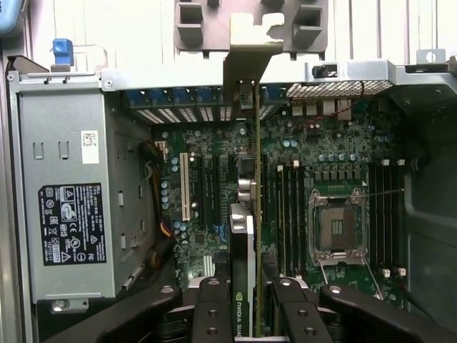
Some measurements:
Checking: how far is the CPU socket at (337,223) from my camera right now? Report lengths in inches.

14.6

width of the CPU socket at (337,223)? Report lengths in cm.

7.8

